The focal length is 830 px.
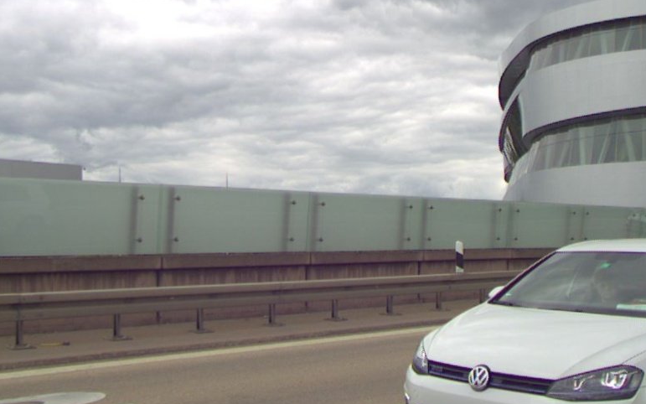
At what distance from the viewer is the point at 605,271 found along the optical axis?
7.35m

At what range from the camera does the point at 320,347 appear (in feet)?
34.0

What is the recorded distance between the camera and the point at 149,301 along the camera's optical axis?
10.5m

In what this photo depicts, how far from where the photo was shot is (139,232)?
472 inches

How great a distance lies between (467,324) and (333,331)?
6275 mm

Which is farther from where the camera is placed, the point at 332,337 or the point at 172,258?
the point at 172,258

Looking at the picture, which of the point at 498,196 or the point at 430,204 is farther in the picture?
the point at 498,196

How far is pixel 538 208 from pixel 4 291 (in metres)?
13.1

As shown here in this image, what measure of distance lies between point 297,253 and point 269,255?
0.61m

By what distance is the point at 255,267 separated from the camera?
13451 mm

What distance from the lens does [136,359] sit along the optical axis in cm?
928

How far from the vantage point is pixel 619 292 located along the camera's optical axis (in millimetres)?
7057

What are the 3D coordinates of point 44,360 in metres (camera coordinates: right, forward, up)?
(-3.08, 8.98, -1.69)

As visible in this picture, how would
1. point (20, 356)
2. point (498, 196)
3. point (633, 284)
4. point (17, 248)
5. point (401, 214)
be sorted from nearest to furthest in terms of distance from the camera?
point (633, 284), point (20, 356), point (17, 248), point (401, 214), point (498, 196)

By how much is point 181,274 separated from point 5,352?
374 cm

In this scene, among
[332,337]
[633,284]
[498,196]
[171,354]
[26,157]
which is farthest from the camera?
[26,157]

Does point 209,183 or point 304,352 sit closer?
point 304,352

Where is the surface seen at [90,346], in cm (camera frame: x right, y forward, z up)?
(-273, 957, -164)

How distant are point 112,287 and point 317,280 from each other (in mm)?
3491

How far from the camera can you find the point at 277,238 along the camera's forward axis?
45.6 feet

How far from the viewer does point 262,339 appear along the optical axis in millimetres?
11038

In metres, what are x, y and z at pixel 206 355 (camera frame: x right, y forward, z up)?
(-1.36, 9.58, -1.72)

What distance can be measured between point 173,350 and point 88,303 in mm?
1178
